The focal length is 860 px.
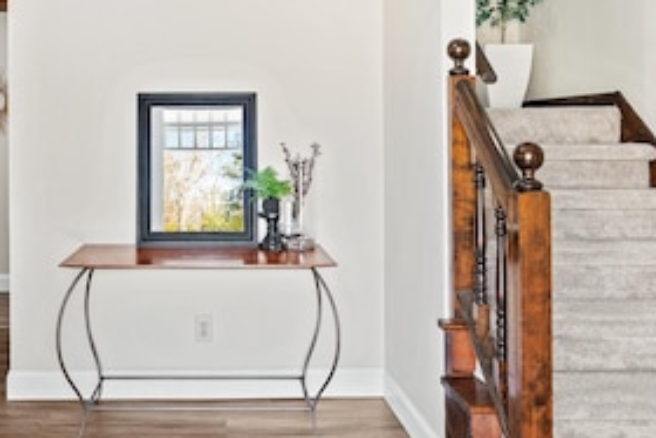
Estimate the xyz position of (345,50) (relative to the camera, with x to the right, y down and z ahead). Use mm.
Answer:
(80, -821, 4150)

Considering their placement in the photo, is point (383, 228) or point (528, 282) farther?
point (383, 228)

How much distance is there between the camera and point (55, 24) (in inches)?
155

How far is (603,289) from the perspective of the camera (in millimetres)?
3567

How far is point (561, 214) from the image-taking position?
12.4 feet

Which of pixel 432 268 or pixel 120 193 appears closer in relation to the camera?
pixel 432 268

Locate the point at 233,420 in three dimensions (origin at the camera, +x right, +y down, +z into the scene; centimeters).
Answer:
(-43, 88, 385)

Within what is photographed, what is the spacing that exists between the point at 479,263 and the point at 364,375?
1.46 meters

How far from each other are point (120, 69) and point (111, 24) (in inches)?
8.7

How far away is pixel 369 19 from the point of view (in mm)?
4147

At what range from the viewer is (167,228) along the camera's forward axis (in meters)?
4.07

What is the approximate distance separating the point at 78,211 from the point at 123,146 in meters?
0.38

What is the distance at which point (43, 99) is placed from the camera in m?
3.95

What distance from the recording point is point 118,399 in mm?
4060

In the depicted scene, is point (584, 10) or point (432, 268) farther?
point (584, 10)

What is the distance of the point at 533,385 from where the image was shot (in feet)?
8.22

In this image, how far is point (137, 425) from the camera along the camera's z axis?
3740 mm

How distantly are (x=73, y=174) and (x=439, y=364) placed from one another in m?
1.92

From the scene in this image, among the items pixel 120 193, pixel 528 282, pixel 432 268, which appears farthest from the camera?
pixel 120 193

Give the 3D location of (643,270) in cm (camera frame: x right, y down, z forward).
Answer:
(121, 19, 357)

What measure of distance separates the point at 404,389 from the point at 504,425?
120cm

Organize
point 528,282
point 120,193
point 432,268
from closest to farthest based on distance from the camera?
point 528,282 → point 432,268 → point 120,193

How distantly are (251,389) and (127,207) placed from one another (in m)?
1.06
